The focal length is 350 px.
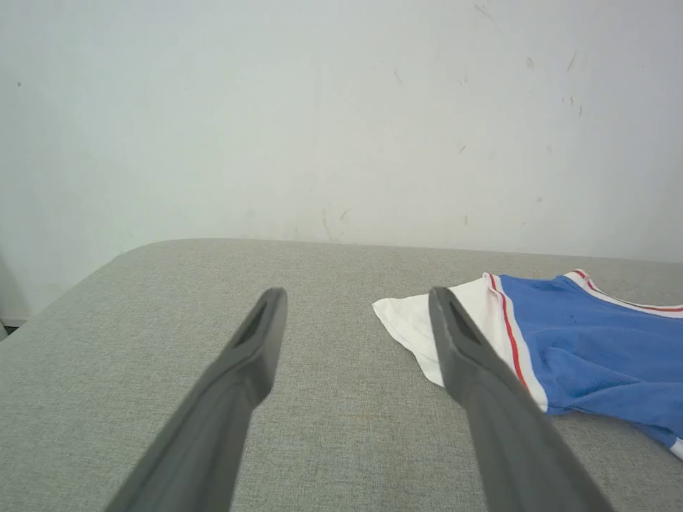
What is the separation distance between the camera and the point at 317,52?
0.54 metres

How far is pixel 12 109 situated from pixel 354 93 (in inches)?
24.21

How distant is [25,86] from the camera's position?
2.020 feet

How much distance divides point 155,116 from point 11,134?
0.29 m

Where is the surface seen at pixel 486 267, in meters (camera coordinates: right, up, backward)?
(0.184, -0.016, -0.433)

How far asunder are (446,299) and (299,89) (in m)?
0.56

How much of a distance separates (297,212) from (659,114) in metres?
0.65

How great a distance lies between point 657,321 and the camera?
300 millimetres

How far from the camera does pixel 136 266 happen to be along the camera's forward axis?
47.1 centimetres

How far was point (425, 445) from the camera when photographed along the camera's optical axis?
22.3 centimetres

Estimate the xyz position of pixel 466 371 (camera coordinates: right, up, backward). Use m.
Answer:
(0.026, -0.025, -0.073)

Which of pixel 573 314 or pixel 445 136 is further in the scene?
pixel 445 136

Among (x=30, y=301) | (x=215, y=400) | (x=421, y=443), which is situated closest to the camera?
(x=215, y=400)

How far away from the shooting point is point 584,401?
225 millimetres

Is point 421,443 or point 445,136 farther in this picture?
point 445,136

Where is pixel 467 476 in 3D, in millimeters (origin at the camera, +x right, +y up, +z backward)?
(76, -134, -208)

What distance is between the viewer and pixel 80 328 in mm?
353

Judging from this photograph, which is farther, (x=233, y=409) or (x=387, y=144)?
(x=387, y=144)

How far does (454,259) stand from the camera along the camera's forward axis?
454 millimetres

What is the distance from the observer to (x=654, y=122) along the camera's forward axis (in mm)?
524

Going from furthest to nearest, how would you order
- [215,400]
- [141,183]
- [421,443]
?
[141,183] > [421,443] > [215,400]

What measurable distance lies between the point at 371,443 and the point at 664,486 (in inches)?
7.20

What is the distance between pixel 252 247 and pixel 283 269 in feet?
0.29
